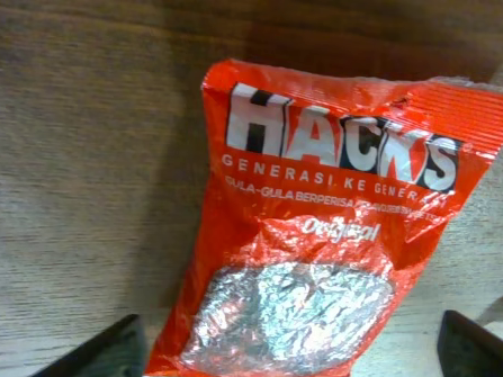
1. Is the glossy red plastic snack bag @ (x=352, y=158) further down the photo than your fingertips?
no
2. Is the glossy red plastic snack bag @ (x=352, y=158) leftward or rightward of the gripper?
right
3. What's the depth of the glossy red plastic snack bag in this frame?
~117 mm
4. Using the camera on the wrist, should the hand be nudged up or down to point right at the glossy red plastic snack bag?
up
